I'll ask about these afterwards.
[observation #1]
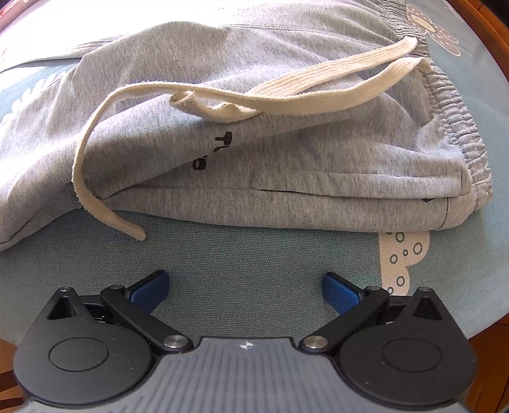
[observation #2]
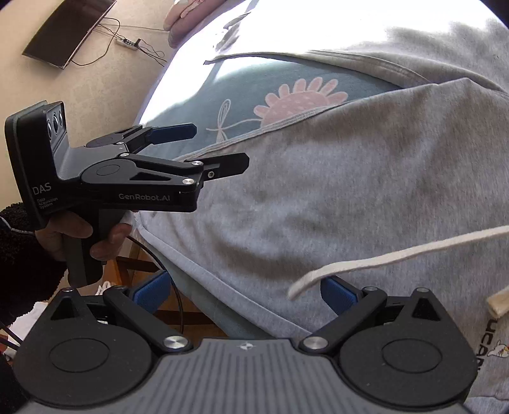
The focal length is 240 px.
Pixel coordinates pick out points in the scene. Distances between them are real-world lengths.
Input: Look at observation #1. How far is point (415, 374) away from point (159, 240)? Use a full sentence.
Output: The distance of point (415, 374) from point (159, 240) is about 15.6 cm.
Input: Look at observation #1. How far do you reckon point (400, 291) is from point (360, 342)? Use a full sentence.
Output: The distance from point (400, 291) to point (360, 342) is 13.5 cm.
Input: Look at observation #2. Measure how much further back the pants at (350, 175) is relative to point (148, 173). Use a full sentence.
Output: Measured from the camera, the pants at (350, 175) sit behind point (148, 173) by 4.4 cm.
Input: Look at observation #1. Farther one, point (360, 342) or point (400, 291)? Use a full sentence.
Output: Between point (360, 342) and point (400, 291), the one lying at greater depth is point (400, 291).
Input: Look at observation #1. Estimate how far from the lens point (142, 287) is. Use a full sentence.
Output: The image puts point (142, 287) at a depth of 10.0 cm.
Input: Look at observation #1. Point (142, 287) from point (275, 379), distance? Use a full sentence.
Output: A straight line from point (142, 287) to point (275, 379) would be 7.8 cm long.
